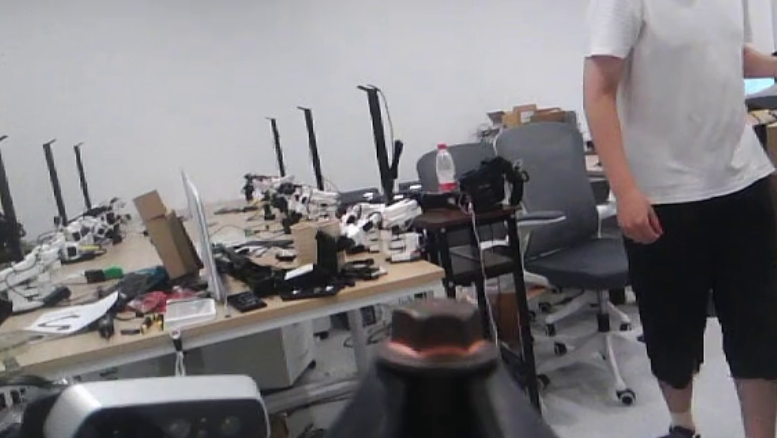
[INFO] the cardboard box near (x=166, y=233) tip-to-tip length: 0.19m
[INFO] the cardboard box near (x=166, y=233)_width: 0.11m
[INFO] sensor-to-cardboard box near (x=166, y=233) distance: 2.15m
